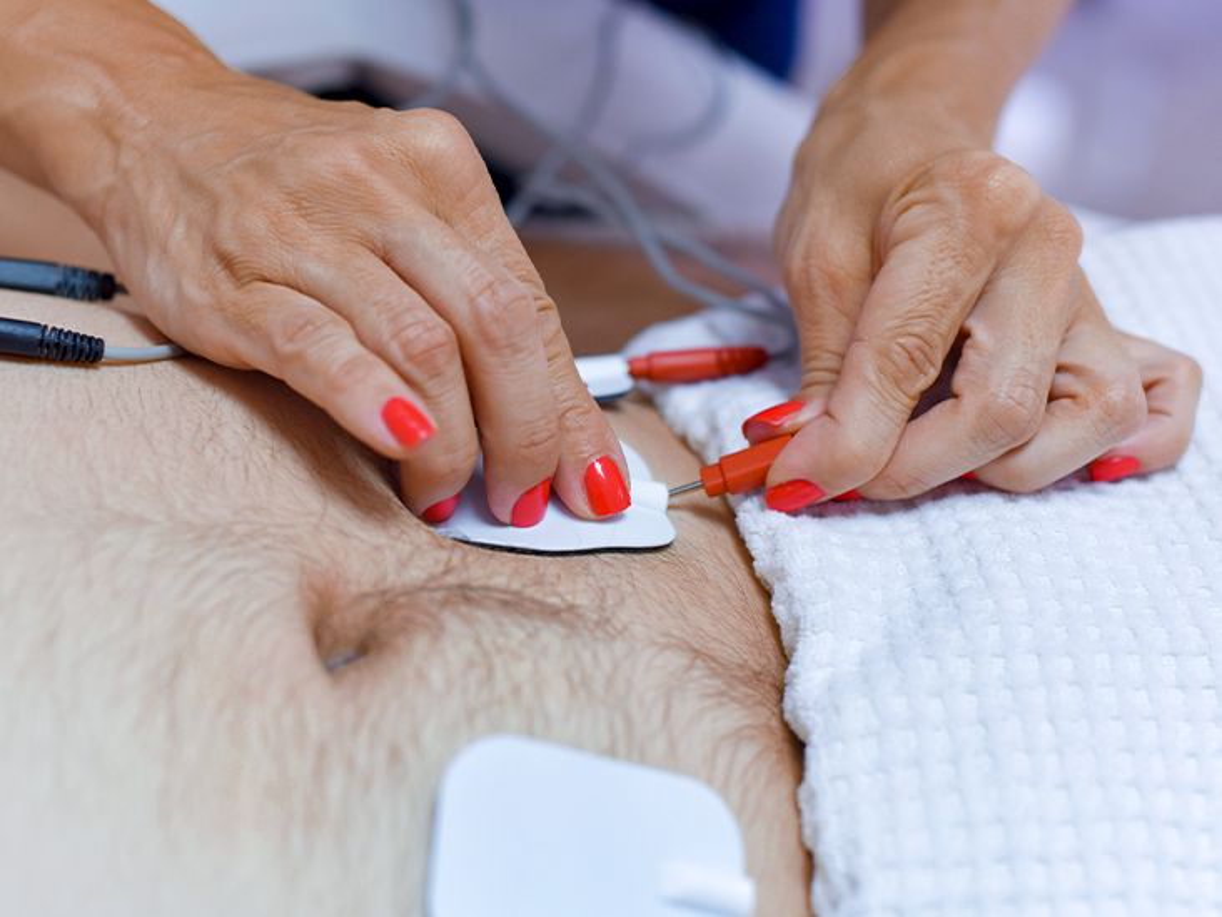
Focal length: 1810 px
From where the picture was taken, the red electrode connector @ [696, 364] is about 46 cm away.
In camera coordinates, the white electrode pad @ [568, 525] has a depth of 40 cm.
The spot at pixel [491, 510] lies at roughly 39 cm from the camera.
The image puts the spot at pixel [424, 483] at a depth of 38 cm.
